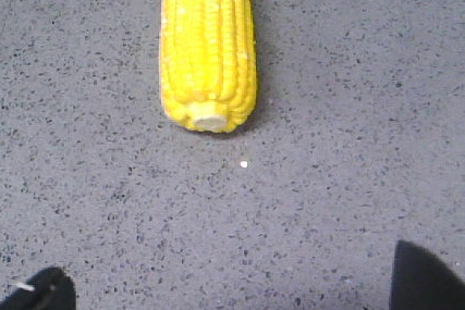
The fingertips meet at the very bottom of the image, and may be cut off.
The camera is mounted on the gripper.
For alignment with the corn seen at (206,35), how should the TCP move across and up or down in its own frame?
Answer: Left: 1.5 centimeters, then up: 3.3 centimeters
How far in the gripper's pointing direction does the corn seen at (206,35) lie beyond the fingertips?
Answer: 17.8 centimeters
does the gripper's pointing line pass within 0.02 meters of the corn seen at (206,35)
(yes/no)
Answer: No
